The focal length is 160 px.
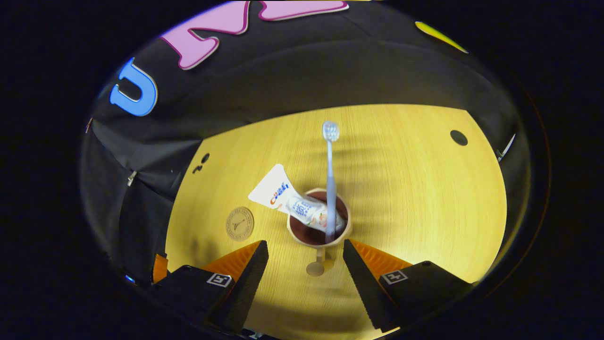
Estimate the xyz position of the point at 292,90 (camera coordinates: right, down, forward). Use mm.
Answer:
(-25, -228, 313)

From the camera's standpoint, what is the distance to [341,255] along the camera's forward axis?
0.201m

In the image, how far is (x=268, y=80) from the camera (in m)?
0.279

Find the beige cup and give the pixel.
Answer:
(308, 235)

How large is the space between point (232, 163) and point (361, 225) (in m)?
0.395

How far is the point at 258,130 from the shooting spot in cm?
46.5

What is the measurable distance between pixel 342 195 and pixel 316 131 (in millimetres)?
197

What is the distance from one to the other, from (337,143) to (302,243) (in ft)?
0.810

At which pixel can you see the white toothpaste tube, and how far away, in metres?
[288, 198], 0.155 metres

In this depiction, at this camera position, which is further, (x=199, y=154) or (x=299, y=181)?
(x=199, y=154)

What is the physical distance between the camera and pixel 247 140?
45.9 cm

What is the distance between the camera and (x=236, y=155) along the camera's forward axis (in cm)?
44.2

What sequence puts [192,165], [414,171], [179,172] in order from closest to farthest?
[414,171], [192,165], [179,172]

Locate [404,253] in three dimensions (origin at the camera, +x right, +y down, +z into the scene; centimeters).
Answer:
(15.5, 13.6, 16.0)

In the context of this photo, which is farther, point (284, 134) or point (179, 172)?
point (179, 172)

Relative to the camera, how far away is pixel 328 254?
210 millimetres

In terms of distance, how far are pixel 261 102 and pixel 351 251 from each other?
1.377 ft

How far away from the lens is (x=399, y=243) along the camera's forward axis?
0.172 meters

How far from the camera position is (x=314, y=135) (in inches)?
14.14
